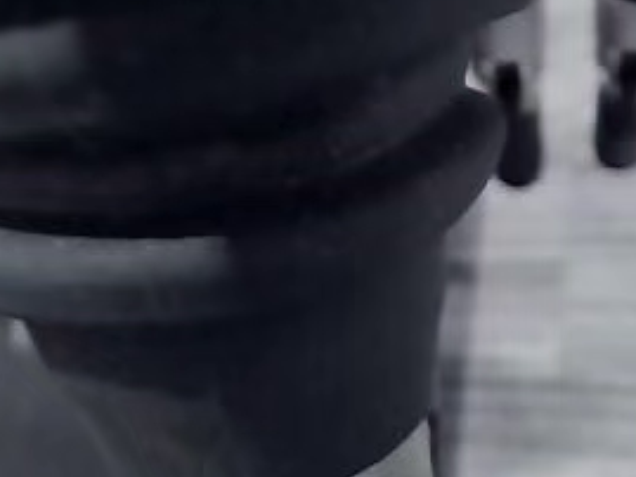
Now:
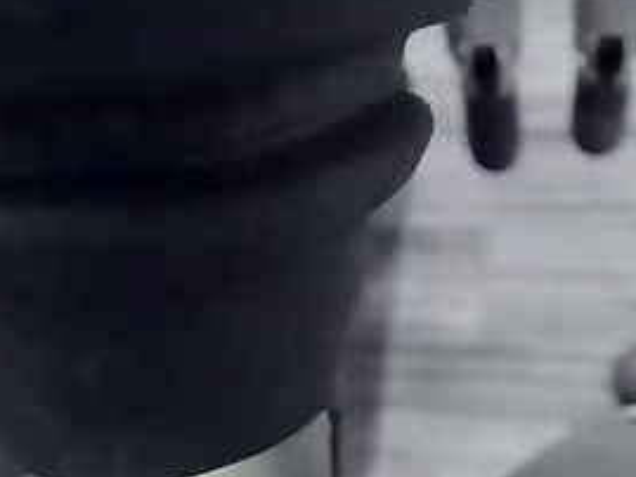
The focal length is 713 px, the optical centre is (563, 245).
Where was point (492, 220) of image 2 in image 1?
[566, 253]
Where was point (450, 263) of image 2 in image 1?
[525, 296]
